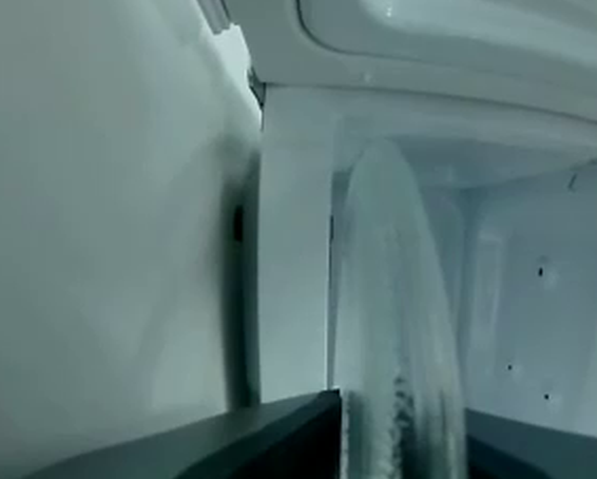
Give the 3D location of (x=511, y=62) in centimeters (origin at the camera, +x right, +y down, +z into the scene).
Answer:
(6.5, -5.7, 7.8)

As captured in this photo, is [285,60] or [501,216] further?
[501,216]

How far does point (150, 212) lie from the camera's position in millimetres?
89

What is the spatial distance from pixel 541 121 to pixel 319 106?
0.10 metres

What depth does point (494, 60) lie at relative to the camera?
7.9 centimetres

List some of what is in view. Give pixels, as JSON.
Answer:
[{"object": "plate", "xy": [391, 368]}]

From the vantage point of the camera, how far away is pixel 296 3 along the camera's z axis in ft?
0.23

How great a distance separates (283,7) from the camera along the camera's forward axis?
0.07 meters

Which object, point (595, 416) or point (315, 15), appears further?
point (595, 416)

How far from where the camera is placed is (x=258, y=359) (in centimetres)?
13.1

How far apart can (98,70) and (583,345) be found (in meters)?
0.28

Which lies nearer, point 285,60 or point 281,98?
point 285,60

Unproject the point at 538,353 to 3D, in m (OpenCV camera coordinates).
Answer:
(0.214, 0.107, 0.229)

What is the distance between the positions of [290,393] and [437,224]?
0.31 meters

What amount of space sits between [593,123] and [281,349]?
17.3cm

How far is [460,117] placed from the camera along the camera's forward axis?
11.3 cm

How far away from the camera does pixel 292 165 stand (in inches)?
4.92

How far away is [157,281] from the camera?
0.309 ft
